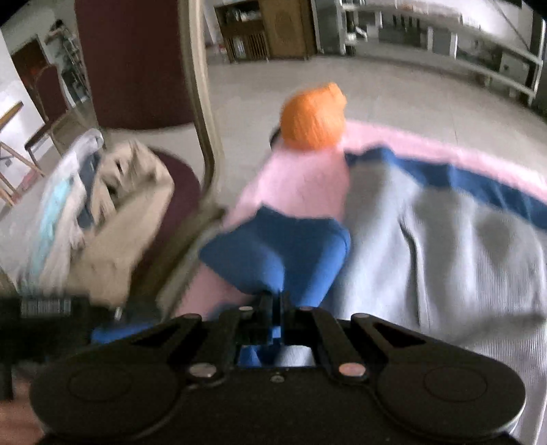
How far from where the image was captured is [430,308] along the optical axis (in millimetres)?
216

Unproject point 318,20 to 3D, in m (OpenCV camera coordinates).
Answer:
(0.313, -1.685, 1.439)

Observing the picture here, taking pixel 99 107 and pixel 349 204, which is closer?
pixel 349 204

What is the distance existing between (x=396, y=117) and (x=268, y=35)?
1327 millimetres

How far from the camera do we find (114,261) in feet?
0.79

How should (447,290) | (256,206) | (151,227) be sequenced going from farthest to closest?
(256,206) > (151,227) > (447,290)

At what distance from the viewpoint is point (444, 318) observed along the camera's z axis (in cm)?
20.7

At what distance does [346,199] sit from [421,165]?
0.14 meters

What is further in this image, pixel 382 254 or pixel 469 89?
pixel 469 89

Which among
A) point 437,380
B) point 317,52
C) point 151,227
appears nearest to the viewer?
point 437,380

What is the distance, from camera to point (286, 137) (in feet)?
1.17

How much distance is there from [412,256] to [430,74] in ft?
6.37

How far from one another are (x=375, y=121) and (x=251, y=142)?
60.2 cm

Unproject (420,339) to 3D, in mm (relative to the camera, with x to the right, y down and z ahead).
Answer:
(44, 32, 66)

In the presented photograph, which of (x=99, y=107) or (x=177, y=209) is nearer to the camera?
(x=177, y=209)

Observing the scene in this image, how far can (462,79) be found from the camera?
1327 millimetres

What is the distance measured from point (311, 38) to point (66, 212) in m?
2.14

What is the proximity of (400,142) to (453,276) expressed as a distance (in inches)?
9.49

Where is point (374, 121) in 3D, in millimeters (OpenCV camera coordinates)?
(460, -553, 1075)

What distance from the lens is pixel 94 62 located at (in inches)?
12.36

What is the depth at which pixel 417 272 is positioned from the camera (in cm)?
23.3

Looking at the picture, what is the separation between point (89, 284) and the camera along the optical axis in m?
0.23

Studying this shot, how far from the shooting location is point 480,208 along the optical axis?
0.835ft
